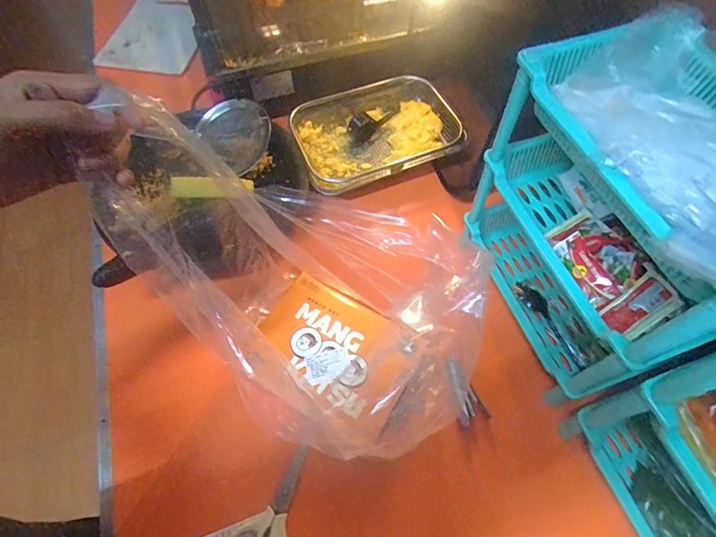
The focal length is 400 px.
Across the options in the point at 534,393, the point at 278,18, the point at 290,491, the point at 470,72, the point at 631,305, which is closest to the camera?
the point at 631,305

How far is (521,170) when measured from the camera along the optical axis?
54.7cm

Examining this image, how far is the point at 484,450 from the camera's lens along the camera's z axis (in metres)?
0.539

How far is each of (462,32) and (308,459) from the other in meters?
0.838

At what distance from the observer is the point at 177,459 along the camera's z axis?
0.527 metres

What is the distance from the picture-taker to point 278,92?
0.797 m

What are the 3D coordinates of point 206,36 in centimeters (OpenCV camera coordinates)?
(-24.8, -38.1, 65.8)

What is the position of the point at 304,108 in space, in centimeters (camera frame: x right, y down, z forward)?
(-10.3, -30.7, 77.0)

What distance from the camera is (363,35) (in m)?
0.761

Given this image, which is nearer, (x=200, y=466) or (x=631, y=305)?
(x=631, y=305)

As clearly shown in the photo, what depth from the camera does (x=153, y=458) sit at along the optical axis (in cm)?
53.0

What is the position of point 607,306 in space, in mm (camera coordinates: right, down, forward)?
(278, 42, 447)

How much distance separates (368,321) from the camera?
57.1 centimetres

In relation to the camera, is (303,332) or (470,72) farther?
(470,72)

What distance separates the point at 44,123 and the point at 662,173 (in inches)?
17.09

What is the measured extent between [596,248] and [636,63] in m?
0.199

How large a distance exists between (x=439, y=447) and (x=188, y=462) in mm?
330

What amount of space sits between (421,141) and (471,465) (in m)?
0.555

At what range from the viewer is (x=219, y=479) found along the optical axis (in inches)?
20.21

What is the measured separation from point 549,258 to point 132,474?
588 mm

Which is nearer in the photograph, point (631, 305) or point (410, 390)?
point (631, 305)

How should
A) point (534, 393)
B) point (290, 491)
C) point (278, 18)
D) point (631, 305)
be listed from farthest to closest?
1. point (278, 18)
2. point (534, 393)
3. point (290, 491)
4. point (631, 305)

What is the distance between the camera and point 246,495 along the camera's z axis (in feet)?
1.645
